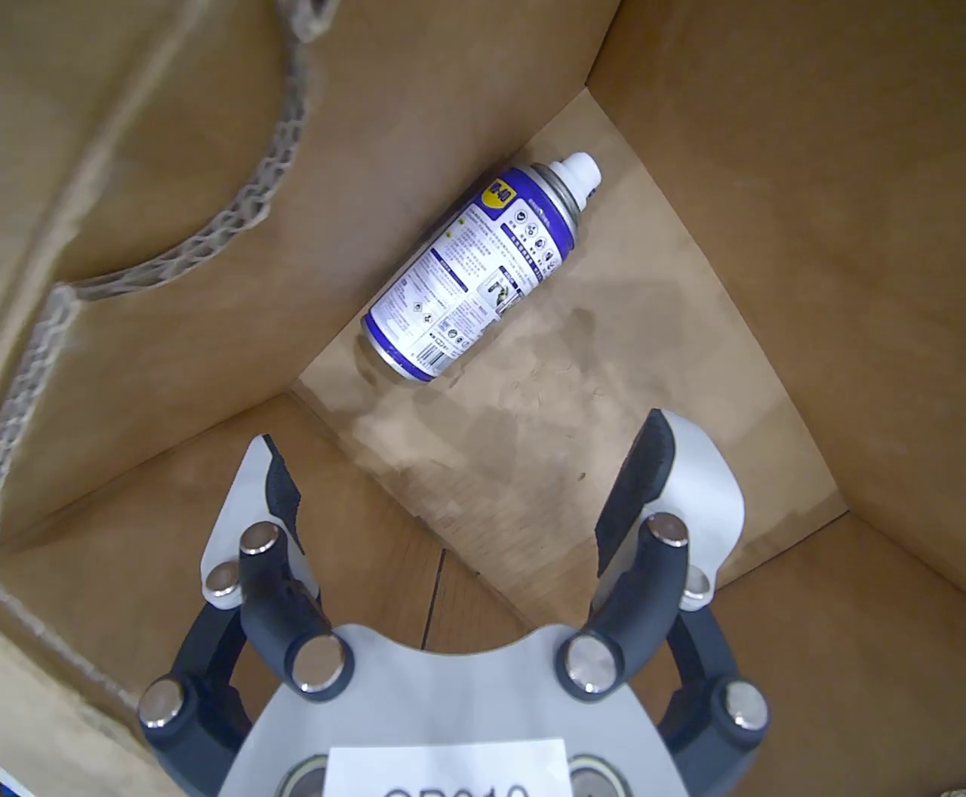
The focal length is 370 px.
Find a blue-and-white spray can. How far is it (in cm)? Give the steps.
Position in the image: (474, 269)
Edge pixels: (382, 360), (591, 156)
Apparent size = sqrt((591 - 382)^2 + (360 - 156)^2) = 292 px
Physical size: about 12.6 cm
Depth = focal length * physical size / apparent size = 370 * 12.6 / 292 = 16.0 cm
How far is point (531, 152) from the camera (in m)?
0.17
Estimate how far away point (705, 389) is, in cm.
19.8
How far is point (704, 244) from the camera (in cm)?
17.2
